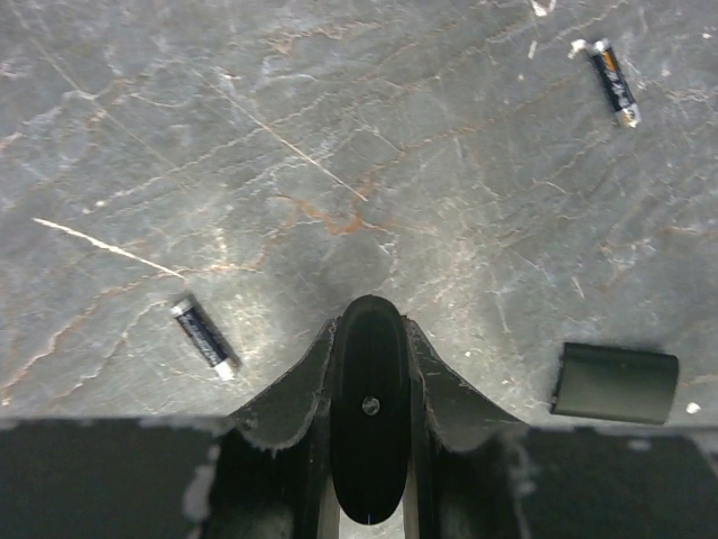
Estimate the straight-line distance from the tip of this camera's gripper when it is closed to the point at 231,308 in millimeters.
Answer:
102

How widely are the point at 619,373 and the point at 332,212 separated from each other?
0.552 ft

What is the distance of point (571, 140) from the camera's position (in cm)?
22.7

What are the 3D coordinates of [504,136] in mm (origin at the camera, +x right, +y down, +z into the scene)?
(68, -62, 224)

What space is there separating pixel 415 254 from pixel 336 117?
0.238 feet

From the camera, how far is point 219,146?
0.215 meters

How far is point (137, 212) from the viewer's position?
217 millimetres

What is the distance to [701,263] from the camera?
24.4cm

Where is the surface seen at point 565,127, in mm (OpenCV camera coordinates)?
(99, -68, 225)

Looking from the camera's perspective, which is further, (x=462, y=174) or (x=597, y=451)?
(x=462, y=174)

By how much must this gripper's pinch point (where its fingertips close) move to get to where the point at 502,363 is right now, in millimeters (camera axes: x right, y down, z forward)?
(69, 28, 96)

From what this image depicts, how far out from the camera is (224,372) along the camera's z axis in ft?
0.735

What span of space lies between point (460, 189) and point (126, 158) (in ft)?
0.491

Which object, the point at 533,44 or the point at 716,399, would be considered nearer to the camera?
the point at 533,44

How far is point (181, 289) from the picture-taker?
8.86 inches

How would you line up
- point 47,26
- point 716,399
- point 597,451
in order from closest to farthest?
1. point 597,451
2. point 47,26
3. point 716,399

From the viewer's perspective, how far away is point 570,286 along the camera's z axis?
24.0 centimetres

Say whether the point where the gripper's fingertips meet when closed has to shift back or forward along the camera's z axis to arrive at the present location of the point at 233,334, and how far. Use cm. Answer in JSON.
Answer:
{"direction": "forward", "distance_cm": 8.2}

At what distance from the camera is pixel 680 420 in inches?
10.24

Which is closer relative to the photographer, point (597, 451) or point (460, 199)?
point (597, 451)

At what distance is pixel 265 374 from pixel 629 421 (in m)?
0.193

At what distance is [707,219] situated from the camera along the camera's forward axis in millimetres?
239

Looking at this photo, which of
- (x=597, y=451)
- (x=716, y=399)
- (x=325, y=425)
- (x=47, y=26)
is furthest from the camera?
(x=716, y=399)

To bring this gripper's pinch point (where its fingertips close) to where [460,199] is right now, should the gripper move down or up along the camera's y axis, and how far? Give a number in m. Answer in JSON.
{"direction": "up", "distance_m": 0.053}

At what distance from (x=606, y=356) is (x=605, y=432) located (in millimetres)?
238

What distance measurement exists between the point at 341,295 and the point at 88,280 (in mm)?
114

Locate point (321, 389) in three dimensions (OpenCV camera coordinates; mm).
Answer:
(-7, 23, 95)
